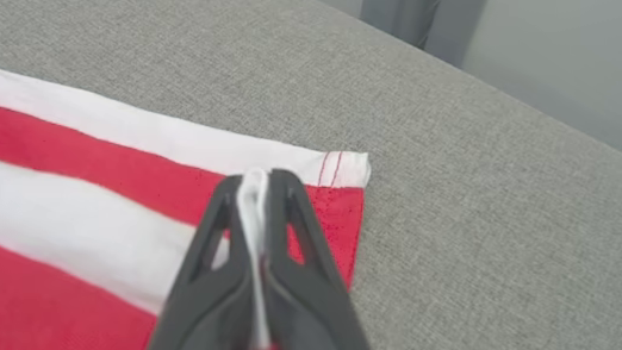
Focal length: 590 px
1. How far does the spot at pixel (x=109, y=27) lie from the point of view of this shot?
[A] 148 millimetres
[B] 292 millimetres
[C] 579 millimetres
B
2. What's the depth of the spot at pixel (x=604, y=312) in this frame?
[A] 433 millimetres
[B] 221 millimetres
B
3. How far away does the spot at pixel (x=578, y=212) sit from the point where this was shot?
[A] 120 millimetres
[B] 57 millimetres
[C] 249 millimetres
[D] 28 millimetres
C
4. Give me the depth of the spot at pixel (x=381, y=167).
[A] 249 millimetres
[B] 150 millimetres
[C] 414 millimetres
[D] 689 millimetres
A
